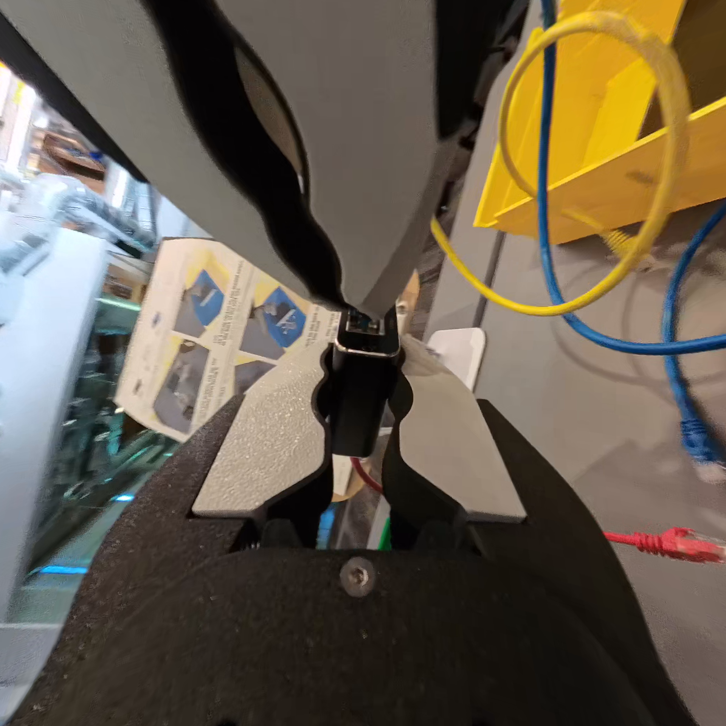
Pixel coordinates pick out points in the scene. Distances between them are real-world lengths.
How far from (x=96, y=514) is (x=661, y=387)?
19.255ft

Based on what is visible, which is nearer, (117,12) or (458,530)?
(117,12)

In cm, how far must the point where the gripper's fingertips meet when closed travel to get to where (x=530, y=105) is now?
37.9

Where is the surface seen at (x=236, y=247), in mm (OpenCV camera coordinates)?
(-31, -28, 75)

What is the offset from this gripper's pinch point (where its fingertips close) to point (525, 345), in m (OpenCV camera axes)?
(0.194, -0.012, 0.217)

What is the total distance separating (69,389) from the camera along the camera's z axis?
230.6 centimetres

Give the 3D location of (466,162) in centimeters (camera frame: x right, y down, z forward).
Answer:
(79.6, -154.1, 234.5)

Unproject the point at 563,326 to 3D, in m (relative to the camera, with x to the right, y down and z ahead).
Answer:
(0.209, -0.038, 0.317)

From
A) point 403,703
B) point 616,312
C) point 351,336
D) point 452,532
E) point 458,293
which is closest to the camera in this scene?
point 403,703

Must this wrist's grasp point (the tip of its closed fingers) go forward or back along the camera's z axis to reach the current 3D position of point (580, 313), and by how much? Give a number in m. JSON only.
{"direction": "forward", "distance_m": 0.160}

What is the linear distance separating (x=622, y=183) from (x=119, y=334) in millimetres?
4576

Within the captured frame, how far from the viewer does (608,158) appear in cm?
20.0

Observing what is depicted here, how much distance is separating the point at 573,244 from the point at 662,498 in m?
0.256

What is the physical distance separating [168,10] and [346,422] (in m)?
0.103

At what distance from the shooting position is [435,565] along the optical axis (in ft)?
0.167

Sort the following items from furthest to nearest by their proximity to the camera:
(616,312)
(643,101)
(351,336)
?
(643,101)
(616,312)
(351,336)

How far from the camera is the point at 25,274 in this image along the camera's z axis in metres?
2.138

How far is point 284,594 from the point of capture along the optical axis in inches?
1.85

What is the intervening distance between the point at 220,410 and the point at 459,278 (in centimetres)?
53.4

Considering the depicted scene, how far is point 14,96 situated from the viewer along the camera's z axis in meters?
1.908

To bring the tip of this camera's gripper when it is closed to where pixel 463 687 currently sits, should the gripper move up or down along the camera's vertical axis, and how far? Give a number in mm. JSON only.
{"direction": "down", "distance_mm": 50}

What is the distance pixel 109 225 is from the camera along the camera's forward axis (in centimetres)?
249.7

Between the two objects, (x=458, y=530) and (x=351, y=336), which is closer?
(x=458, y=530)

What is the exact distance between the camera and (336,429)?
0.383ft

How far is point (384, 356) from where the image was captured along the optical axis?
98 mm

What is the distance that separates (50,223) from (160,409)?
261.7cm

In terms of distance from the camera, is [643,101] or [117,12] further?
[643,101]
